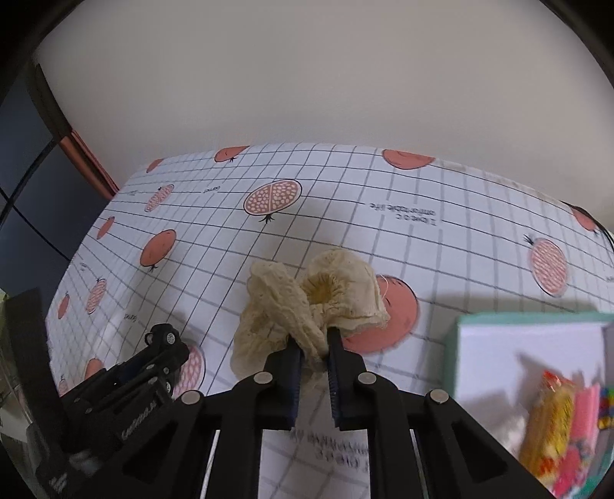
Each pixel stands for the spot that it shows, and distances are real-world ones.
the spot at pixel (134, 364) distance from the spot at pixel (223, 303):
10.4 cm.
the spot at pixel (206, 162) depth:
36.9 cm.
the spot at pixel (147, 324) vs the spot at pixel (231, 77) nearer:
The spot at pixel (147, 324).
